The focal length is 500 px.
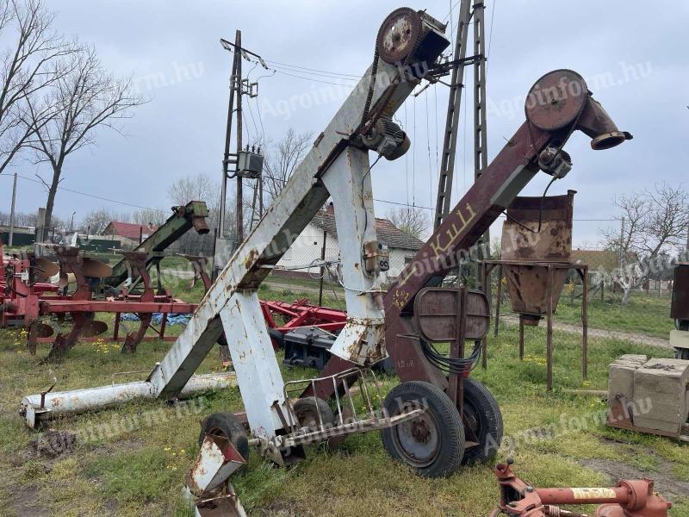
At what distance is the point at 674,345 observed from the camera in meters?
7.12

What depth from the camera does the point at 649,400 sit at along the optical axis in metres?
5.08

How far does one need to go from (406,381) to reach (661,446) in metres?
2.70

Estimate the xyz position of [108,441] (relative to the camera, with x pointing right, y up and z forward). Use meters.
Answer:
(-2.06, -1.59, 4.36)

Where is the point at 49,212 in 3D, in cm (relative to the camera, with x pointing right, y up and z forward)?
(-1366, 213, 2323)

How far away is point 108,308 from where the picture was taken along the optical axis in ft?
22.9

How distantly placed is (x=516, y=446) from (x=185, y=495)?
292 centimetres

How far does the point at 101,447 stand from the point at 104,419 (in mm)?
610

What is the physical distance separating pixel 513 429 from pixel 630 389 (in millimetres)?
1324

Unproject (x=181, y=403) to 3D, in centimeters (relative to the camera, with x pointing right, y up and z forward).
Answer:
(-170, -151, 523)

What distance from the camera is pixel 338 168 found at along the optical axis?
11.2 ft

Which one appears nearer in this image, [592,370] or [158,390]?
[158,390]

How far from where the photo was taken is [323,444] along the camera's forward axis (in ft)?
13.4

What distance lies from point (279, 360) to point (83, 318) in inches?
114

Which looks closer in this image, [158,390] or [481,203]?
[481,203]

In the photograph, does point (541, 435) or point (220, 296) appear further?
point (541, 435)

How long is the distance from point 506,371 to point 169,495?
5251 millimetres

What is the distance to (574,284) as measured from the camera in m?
19.0

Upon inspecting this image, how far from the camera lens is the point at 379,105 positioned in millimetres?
3189

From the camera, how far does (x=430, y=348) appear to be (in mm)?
4047

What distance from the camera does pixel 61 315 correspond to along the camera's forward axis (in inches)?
303

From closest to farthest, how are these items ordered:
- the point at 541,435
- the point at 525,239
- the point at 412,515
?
the point at 412,515, the point at 541,435, the point at 525,239

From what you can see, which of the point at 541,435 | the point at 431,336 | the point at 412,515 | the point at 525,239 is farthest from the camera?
the point at 525,239
